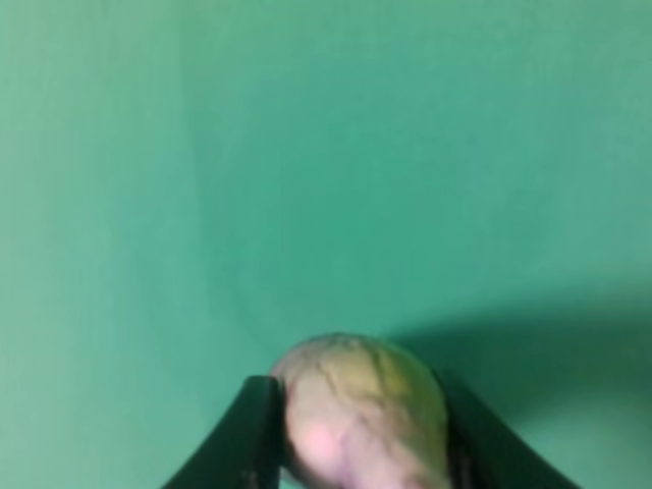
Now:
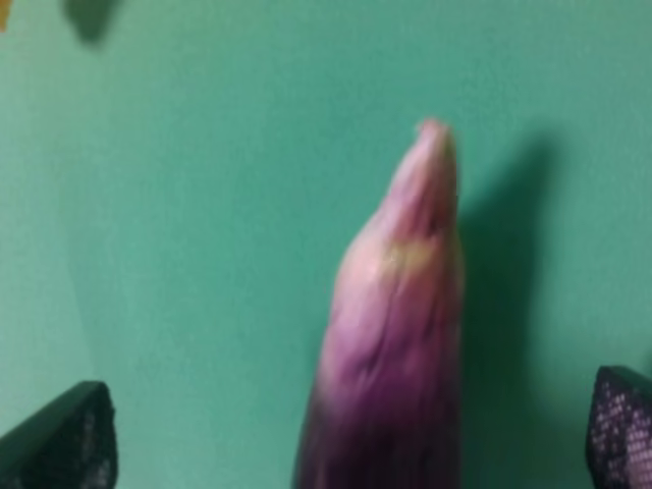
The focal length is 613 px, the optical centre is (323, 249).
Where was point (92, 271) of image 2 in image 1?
[197, 70]
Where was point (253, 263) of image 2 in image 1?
[342, 60]
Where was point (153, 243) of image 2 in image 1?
[255, 44]
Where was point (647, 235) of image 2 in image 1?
out of view
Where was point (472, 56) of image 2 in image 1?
out of view
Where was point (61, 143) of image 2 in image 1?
out of view
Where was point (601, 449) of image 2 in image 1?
on the gripper
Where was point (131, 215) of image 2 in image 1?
[238, 17]
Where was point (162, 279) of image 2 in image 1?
[260, 77]
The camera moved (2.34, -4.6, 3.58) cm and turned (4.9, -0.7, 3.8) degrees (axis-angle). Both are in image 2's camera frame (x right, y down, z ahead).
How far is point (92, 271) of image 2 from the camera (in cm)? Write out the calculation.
In image 1: (197, 70)
Lens distortion: small
With the camera's turn undone = (197, 70) rotated by (-4.9, 0.7, -3.8) degrees = (198, 134)
Shift in y = 134 − 271 = -137 px
Pixels from centre = 134 − 249 = -115 px
Depth = (focal length × move down − pixels from centre × move ahead) / shift = (613 × (-4.6) − (-115) × 3.58) / (-137) = (-2819.8 − (-411.7)) / (-137) = -2408.1 / (-137) = 17.6 cm
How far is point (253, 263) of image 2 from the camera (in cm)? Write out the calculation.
In image 1: (342, 60)
Lens distortion: small
With the camera's turn undone = (342, 60) rotated by (-4.9, 0.7, -3.8) degrees = (338, 115)
Shift in y = 115 − 263 = -148 px
Pixels from centre = 115 − 249 = -134 px
Depth = (focal length × move down − pixels from centre × move ahead) / shift = (613 × (-4.6) − (-134) × 3.58) / (-148) = (-2819.8 − (-479.72)) / (-148) = -2340.08 / (-148) = 15.8 cm
